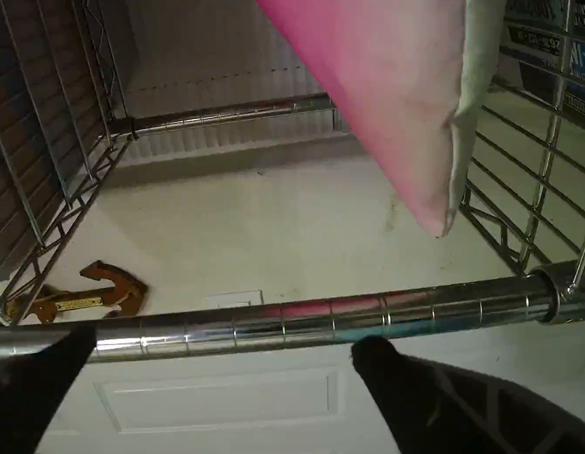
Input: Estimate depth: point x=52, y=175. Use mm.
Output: 382 mm
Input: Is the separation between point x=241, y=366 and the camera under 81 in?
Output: yes
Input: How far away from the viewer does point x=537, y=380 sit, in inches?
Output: 44.2 in
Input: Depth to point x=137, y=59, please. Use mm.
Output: 693 mm
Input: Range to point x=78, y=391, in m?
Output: 1.017 m
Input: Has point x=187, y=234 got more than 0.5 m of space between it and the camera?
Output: yes
